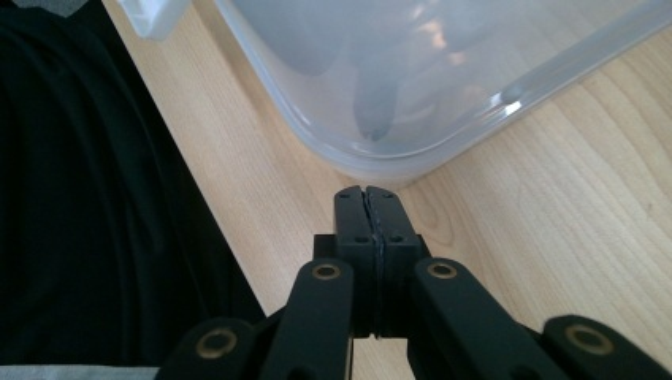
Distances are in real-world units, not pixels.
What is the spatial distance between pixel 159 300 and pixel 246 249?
0.07 meters

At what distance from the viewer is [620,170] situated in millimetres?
191

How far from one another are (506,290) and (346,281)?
0.16 m

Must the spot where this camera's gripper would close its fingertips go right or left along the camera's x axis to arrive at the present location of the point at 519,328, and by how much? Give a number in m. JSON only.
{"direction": "right", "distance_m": 0.020}

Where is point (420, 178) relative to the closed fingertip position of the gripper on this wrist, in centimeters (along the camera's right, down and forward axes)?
(4.2, -1.4, 9.3)

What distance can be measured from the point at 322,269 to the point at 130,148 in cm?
22.4

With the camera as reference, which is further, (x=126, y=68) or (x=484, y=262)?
(x=126, y=68)

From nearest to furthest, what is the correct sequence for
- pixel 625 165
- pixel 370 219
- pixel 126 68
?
pixel 370 219 < pixel 625 165 < pixel 126 68

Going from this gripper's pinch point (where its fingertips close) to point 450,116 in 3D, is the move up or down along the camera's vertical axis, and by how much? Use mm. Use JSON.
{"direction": "up", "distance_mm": 51}

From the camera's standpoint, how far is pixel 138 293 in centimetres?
22.1

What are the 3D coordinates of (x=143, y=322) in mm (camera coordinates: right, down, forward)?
(-125, 87, 223)

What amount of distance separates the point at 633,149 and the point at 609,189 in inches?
1.03

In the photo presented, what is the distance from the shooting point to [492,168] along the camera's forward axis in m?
0.20

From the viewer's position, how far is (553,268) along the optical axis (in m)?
0.19

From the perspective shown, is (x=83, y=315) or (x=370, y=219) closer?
(x=370, y=219)

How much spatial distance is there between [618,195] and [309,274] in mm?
203

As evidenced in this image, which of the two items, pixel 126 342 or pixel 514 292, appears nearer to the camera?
pixel 514 292

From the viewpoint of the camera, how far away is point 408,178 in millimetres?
204

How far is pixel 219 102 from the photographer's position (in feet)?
0.75

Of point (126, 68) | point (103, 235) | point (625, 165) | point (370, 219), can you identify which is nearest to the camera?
point (370, 219)

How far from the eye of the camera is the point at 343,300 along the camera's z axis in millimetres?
62

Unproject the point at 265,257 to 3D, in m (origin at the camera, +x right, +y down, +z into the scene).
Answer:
(-0.043, 0.042, 0.213)

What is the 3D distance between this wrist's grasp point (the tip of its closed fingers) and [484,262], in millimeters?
118

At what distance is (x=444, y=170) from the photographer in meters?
0.20

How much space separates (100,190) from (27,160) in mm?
39

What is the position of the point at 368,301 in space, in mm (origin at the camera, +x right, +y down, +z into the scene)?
(8, 26, 81)

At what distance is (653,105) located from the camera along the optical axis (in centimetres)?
19.3
